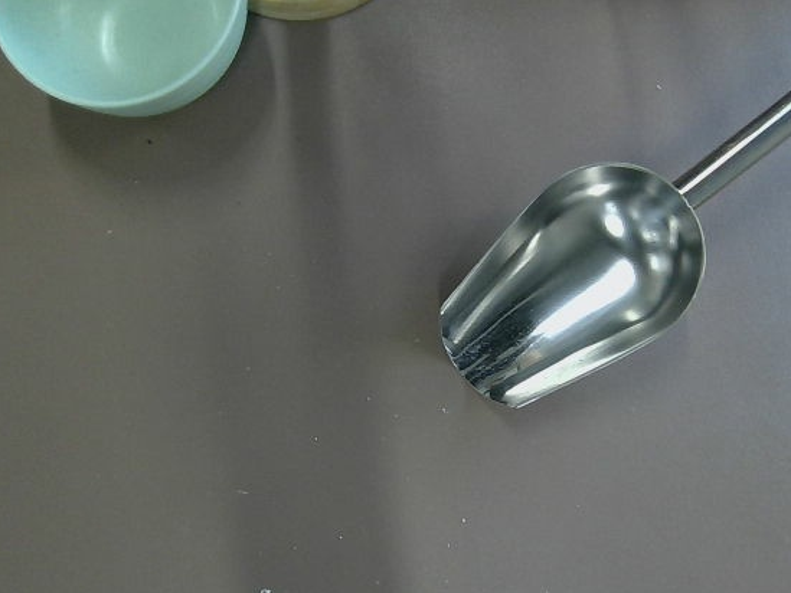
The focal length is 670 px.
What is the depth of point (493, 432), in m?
0.380
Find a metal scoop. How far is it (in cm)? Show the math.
Location: (578, 285)
Endpoints: (589, 165), (701, 277)
Size in the image = √((701 - 589)² + (277 - 165)²) = 158 px
Real size ≈ 8.2 cm
Depth = focal length · real size / size in the image = 670 · 8.2 / 158 = 34.8 cm
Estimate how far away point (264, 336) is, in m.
0.386
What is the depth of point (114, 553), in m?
0.381
